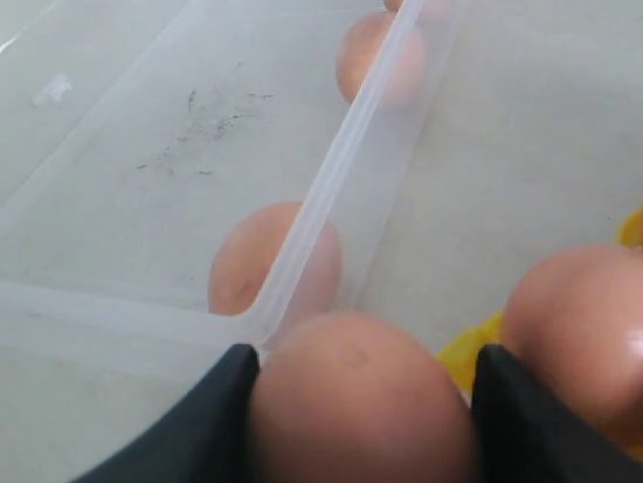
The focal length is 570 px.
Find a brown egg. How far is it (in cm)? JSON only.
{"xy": [365, 450], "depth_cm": 8.5}
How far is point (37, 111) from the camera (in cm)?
34.6
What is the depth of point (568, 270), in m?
0.126
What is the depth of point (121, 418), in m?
0.212
